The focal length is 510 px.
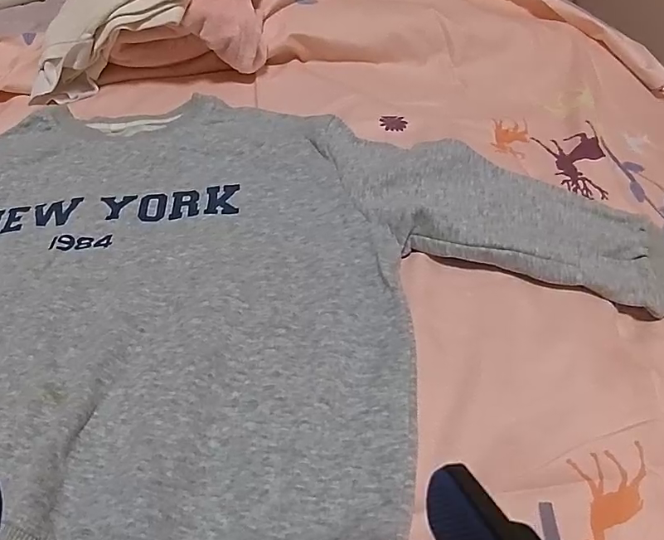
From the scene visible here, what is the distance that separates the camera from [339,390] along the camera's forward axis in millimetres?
250

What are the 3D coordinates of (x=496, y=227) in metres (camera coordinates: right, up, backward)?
(0.115, 0.031, -0.340)

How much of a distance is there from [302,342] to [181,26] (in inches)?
15.11

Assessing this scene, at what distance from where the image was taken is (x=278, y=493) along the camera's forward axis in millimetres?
208

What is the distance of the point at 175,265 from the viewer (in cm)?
31.5

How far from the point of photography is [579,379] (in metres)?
0.272

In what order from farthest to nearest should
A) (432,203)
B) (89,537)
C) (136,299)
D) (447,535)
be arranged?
(432,203) > (136,299) > (89,537) > (447,535)

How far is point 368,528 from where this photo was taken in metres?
0.196

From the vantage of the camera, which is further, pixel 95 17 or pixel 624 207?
pixel 95 17

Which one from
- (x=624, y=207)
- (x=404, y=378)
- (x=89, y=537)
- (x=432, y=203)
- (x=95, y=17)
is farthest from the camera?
(x=95, y=17)

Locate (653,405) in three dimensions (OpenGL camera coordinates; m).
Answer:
(0.203, -0.073, -0.260)

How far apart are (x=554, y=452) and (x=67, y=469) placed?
24.4 cm

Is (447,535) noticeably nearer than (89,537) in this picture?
Yes

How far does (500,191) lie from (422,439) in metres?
0.215

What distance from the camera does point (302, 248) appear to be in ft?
1.085

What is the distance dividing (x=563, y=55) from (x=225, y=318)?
58.6cm

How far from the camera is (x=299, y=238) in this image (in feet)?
1.110

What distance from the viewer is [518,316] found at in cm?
30.4

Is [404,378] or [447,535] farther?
[404,378]

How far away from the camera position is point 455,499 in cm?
9.7

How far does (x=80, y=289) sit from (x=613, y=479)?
0.334 m

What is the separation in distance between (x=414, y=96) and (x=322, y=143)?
171mm

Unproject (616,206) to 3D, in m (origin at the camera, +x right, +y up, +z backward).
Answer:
(0.262, 0.062, -0.410)
